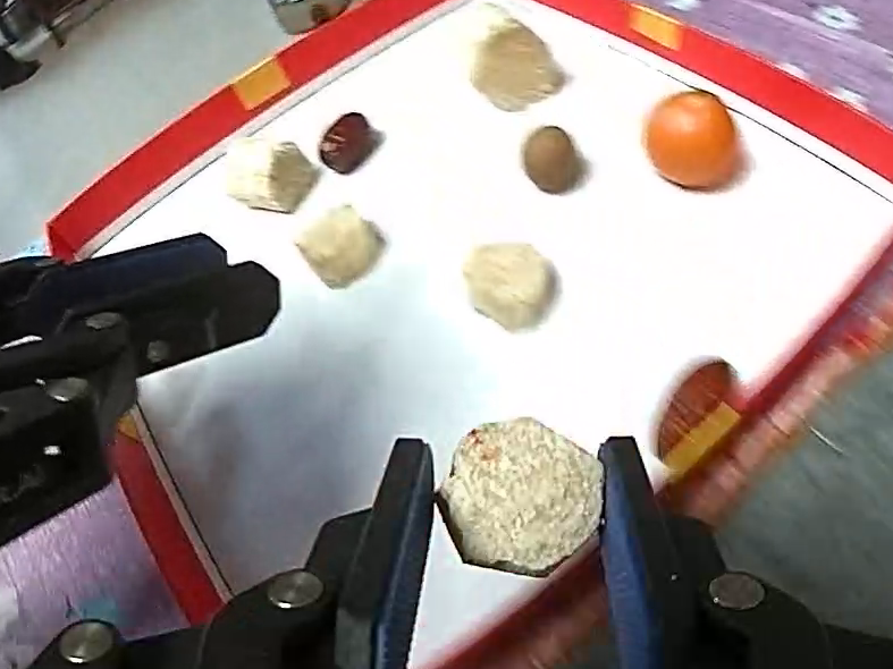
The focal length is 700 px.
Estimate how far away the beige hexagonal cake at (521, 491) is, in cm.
11.7
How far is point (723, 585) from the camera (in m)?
0.077
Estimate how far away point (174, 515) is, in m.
0.189
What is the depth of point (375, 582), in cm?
8.1
